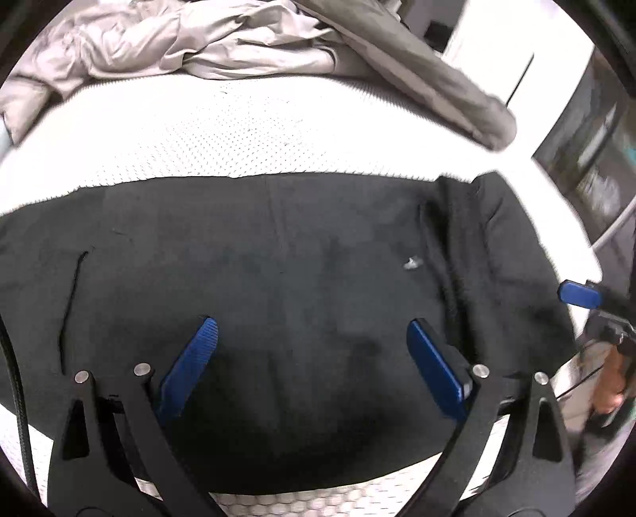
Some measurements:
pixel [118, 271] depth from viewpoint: 17.5 cm
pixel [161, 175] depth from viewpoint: 26.2 cm
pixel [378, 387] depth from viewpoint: 17.6 cm
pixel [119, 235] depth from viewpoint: 19.2 cm
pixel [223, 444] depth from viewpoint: 12.6 cm
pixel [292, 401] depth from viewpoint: 15.9 cm
